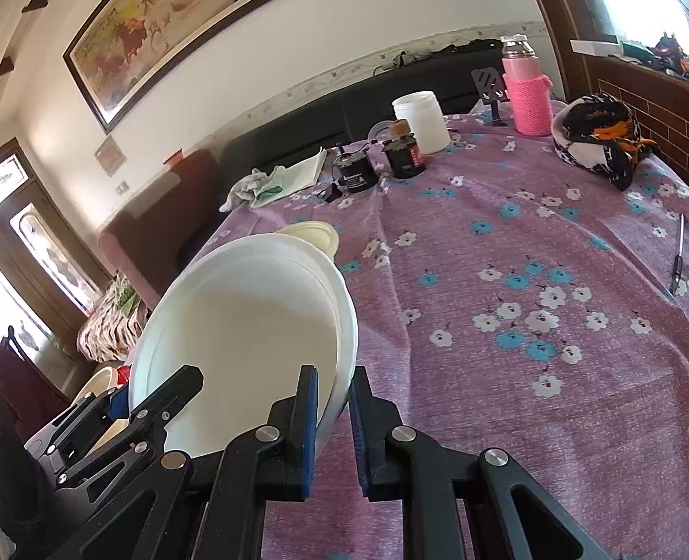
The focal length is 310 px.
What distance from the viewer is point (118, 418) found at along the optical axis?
139mm

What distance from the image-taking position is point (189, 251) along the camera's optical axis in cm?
142.9

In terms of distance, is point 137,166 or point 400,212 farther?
point 137,166

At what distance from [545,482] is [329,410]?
0.142m

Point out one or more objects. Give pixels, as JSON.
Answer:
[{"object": "pen", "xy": [678, 259]}]

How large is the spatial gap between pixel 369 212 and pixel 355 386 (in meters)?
0.340

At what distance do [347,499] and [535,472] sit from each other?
0.396 ft

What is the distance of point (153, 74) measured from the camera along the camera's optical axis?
1405 mm

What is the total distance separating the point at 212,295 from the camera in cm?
18.9

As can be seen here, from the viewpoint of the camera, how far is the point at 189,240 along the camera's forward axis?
151.7 centimetres

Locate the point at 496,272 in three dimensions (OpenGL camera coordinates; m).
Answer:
(0.141, 0.008, -0.257)

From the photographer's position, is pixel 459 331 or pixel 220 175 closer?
pixel 459 331

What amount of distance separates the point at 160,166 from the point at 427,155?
2.191 meters

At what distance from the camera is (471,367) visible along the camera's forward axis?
0.203 m

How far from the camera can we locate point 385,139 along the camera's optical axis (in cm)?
47.5

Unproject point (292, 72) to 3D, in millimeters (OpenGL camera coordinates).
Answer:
(-279, 1213, -1457)

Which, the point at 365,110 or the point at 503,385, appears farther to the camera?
the point at 365,110

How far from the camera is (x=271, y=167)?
1596 mm
